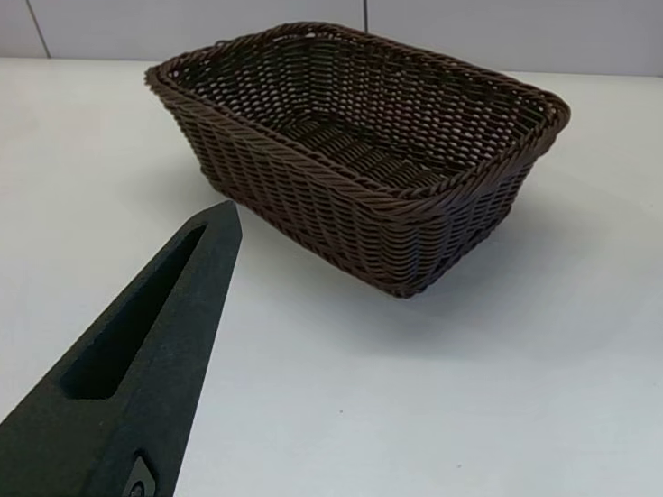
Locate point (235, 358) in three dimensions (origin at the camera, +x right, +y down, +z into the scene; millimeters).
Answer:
(-56, 67, 368)

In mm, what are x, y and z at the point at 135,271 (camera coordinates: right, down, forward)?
(-138, 16, 440)

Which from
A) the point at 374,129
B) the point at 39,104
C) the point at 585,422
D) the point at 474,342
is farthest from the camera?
the point at 39,104

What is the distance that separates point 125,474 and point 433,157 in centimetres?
44.5

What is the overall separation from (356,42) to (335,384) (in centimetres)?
31.9

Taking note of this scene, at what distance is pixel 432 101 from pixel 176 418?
0.427 meters

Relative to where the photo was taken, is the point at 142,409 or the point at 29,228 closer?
the point at 142,409

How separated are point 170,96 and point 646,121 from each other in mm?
456

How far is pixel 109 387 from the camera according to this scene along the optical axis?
91 millimetres

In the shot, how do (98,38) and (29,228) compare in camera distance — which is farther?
(98,38)

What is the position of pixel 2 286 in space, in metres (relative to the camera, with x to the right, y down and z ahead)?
(-0.228, 0.026, 0.442)

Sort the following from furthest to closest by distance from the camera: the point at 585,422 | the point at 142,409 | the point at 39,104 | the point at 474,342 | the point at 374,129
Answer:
the point at 39,104 > the point at 374,129 > the point at 474,342 > the point at 585,422 > the point at 142,409

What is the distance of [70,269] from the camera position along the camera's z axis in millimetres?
450

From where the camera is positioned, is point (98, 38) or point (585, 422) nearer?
point (585, 422)

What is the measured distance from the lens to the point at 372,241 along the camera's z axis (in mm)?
356

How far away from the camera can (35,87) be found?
2.366ft

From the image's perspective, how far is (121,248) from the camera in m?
0.464

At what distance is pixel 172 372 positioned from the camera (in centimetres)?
9.2

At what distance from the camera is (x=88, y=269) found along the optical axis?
448mm

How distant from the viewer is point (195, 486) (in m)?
0.304

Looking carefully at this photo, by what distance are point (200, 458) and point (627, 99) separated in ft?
1.818

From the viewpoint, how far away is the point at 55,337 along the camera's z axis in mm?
397

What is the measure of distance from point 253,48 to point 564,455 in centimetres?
41.3
